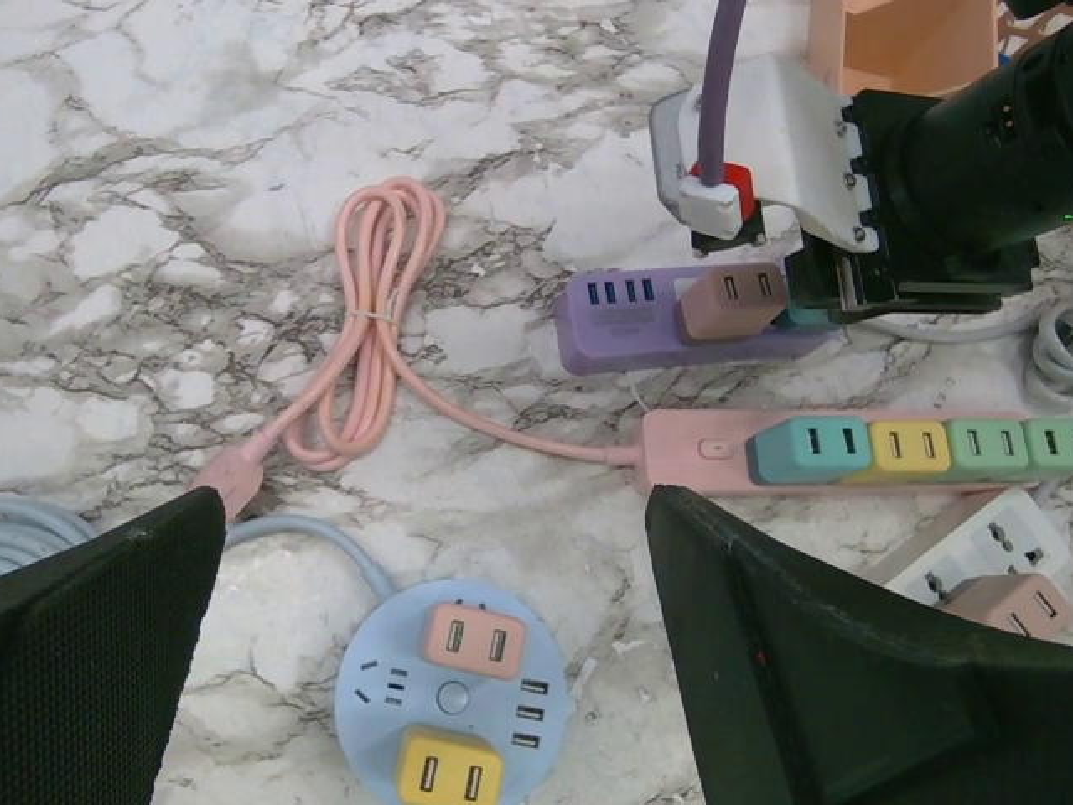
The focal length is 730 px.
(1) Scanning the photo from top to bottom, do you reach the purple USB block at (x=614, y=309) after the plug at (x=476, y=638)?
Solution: no
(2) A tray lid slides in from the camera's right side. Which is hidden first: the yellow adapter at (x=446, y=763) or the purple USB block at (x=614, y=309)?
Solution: the purple USB block
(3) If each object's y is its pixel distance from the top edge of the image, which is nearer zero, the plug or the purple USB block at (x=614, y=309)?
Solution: the purple USB block
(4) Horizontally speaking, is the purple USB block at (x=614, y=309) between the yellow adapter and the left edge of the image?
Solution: no
